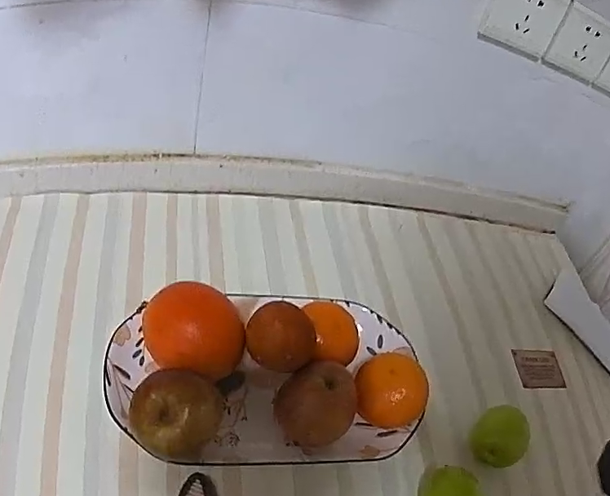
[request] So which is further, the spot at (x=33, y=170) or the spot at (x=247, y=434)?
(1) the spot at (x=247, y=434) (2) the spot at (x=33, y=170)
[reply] 2
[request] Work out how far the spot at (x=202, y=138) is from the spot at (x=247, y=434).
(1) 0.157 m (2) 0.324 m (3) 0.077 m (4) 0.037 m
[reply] 2
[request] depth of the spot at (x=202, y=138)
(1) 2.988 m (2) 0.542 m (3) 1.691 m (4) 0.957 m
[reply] 2
